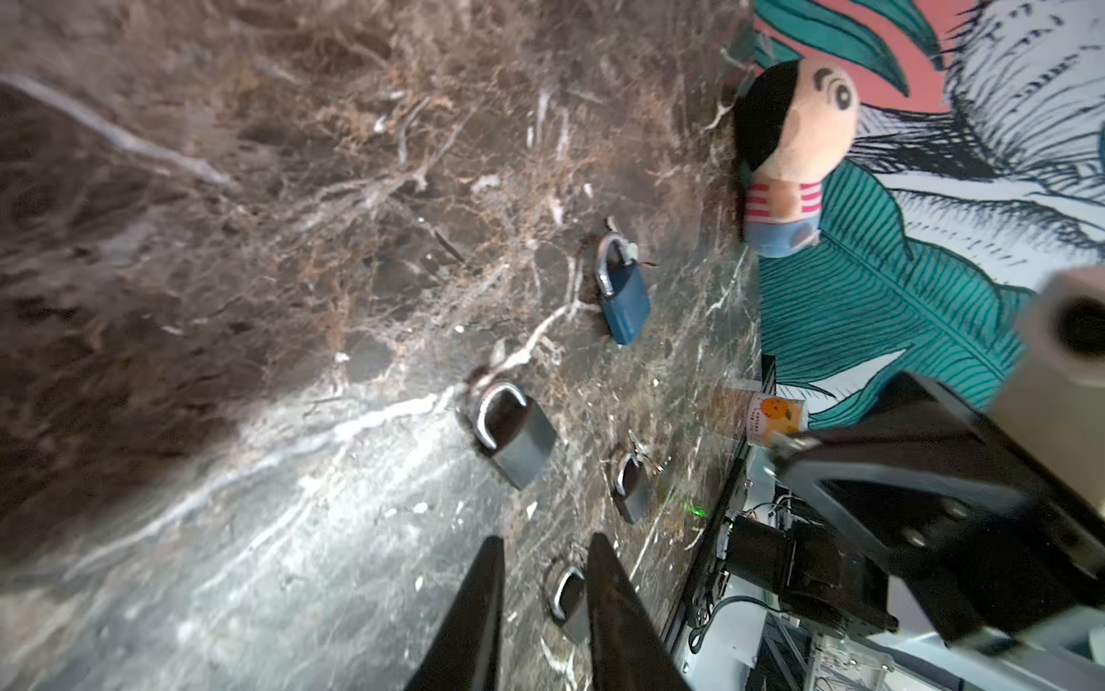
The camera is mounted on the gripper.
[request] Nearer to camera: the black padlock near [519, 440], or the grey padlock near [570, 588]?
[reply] The black padlock
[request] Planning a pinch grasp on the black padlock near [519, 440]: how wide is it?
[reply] 1.2 inches
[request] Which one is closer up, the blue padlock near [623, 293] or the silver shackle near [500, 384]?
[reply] The silver shackle
